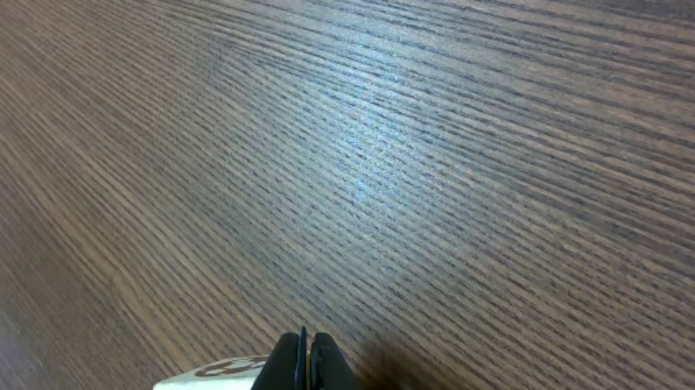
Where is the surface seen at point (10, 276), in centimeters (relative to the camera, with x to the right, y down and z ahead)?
(-14.8, 3.6, 18.1)

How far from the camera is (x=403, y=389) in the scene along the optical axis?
4.20 inches

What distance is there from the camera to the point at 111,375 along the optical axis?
14.8 cm

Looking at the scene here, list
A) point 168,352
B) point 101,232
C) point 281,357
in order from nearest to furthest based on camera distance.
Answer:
point 281,357 < point 168,352 < point 101,232

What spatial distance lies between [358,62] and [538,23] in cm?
4.4

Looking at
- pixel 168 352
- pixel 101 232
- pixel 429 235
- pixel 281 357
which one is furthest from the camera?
pixel 101 232

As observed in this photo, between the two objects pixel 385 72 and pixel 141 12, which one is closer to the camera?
pixel 385 72

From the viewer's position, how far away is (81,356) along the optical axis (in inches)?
6.13

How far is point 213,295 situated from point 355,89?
7.5cm

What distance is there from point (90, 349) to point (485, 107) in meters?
0.15

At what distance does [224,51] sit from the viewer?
5.60 inches

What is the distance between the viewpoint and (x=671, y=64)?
0.09 metres

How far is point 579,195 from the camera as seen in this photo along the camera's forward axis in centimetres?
9.6

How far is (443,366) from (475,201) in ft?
0.13

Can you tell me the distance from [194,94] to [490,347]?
0.12 m

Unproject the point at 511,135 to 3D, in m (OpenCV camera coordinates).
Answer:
(0.037, -0.013, 0.103)

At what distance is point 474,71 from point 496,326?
0.06 metres

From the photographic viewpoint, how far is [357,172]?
11.8 centimetres

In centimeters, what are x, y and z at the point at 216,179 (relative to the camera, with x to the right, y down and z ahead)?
(-4.2, -0.5, 13.8)

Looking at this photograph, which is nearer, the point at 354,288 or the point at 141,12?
the point at 354,288

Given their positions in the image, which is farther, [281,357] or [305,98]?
[305,98]

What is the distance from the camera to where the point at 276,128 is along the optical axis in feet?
0.43

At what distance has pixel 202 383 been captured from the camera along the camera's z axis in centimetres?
9.4
